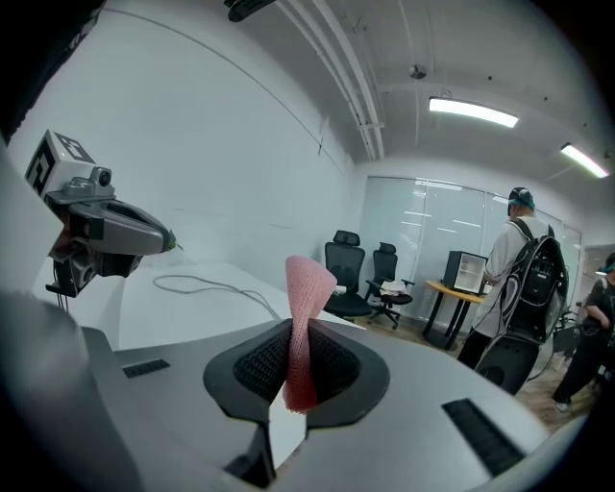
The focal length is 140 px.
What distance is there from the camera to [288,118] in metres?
1.091

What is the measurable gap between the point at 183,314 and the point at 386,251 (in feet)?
8.272

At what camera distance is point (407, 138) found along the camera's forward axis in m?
2.074

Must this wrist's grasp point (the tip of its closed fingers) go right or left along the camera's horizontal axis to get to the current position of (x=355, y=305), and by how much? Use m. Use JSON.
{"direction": "right", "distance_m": 0.499}

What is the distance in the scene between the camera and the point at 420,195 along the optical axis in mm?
2085

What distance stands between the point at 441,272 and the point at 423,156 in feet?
6.921

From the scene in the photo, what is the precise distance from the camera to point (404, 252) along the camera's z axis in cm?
225.6

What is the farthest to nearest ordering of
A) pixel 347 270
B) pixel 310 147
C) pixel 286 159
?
pixel 347 270 → pixel 310 147 → pixel 286 159

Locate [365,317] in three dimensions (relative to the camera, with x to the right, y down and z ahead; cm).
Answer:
(89.5, 106.8, 200.0)

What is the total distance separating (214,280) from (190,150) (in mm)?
731

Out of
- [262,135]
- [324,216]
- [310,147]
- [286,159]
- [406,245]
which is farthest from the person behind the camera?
[406,245]

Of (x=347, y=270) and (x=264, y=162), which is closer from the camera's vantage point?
(x=264, y=162)

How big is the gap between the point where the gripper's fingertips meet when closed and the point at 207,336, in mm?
345

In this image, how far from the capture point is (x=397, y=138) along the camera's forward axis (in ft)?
7.151

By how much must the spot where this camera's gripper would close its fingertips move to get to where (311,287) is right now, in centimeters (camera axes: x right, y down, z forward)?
(1.1, -2.1, 0.6)

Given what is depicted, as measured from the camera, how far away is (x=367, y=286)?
258.3cm

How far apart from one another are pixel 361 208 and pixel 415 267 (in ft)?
4.768

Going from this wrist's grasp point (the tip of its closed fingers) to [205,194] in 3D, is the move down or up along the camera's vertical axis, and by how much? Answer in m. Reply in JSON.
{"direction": "up", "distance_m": 0.368}

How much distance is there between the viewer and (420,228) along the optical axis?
6.918 feet

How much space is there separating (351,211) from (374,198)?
1.672 ft

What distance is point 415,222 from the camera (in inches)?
84.62

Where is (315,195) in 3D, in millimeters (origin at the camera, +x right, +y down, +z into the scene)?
(106, -632, 1698)

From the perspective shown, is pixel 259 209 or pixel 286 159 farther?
pixel 286 159

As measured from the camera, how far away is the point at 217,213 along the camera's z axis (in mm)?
823

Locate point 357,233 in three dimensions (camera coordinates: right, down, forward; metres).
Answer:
(0.971, -0.277, 2.664)

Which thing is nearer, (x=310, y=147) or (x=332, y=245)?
(x=310, y=147)

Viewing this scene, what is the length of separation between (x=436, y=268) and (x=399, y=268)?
65.3 cm
